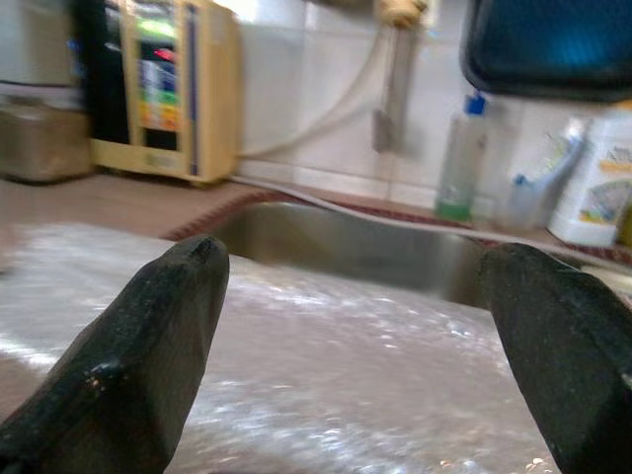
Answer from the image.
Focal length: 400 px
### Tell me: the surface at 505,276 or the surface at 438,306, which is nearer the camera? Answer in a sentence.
The nearer to the camera, of the surface at 505,276 and the surface at 438,306, is the surface at 505,276.

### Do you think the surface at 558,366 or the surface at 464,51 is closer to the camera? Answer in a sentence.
Out of the surface at 558,366 and the surface at 464,51, closest to the camera is the surface at 558,366.

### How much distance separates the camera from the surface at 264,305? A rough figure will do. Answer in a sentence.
The camera sees the surface at 264,305 at a depth of 31cm.

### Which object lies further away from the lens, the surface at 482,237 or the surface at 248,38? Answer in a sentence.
Between the surface at 482,237 and the surface at 248,38, the one lying at greater depth is the surface at 248,38.

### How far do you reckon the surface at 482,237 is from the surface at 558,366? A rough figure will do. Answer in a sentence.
Taking depth into account, the surface at 482,237 and the surface at 558,366 are 58cm apart.

